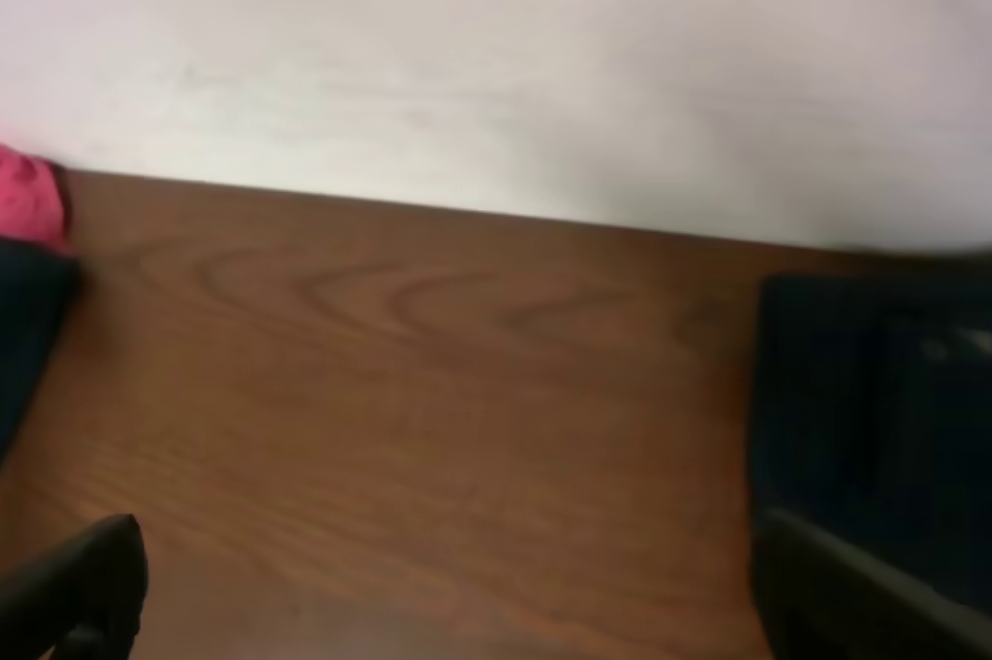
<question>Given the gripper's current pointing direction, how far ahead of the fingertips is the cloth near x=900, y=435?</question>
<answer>24.7 centimeters or so.</answer>
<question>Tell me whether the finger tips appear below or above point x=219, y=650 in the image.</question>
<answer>The finger tips appear above point x=219, y=650 in the image.</answer>
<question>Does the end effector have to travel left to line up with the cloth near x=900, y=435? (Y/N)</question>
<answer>N</answer>
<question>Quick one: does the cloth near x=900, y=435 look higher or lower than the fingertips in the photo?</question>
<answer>The cloth near x=900, y=435 is higher in the photo.</answer>
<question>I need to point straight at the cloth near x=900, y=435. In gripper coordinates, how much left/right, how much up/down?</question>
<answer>It's 28.0 centimeters to the right and 14.0 centimeters down.</answer>
